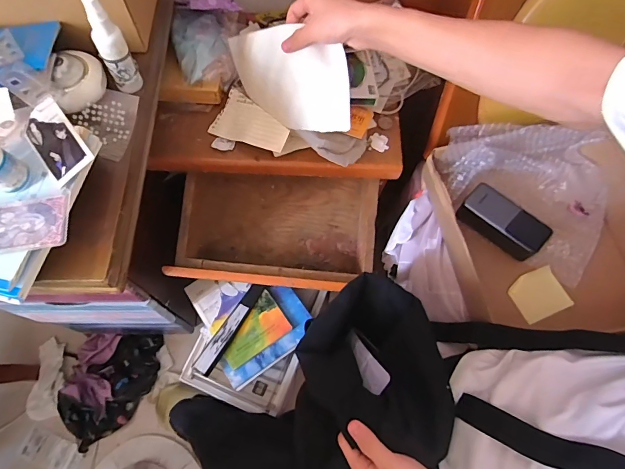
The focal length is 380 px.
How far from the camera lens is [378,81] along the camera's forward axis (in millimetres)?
693

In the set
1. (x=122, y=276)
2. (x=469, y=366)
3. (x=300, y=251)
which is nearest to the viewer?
(x=122, y=276)

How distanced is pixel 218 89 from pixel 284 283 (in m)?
0.342

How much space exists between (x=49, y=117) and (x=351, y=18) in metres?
0.337

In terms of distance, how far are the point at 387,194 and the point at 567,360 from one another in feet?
1.914

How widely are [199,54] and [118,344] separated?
0.787m

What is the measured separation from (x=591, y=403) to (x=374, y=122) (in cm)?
48.7

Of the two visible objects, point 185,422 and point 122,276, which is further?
point 185,422

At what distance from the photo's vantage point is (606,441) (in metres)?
0.355

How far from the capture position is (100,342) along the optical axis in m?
0.991

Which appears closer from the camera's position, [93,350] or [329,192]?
[329,192]

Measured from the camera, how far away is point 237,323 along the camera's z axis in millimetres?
790

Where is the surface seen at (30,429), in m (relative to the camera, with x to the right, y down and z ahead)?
(-0.763, 0.529, 0.995)

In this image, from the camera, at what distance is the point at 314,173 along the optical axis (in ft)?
2.110

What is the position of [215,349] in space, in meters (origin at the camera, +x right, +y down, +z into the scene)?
(-0.196, 0.232, 0.758)

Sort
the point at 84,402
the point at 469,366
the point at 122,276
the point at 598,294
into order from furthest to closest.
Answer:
the point at 84,402
the point at 598,294
the point at 469,366
the point at 122,276

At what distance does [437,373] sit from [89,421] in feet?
3.024

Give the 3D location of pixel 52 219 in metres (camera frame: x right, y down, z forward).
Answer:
(-0.248, -0.014, 0.353)

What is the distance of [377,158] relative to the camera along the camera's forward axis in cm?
64.1

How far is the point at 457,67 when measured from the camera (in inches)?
16.37

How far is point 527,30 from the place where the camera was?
373 millimetres

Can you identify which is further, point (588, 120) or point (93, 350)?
point (93, 350)

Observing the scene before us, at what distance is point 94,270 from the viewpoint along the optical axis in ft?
1.252
